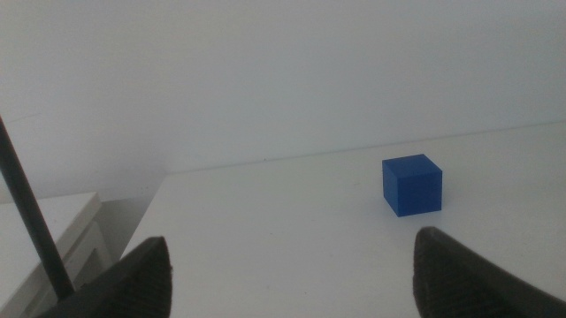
the blue cube near [413, 185] approach depth from the jaw tips = 11.3 inches
hand lateral shift for the blue cube near [413, 185] = right by 5.3 inches
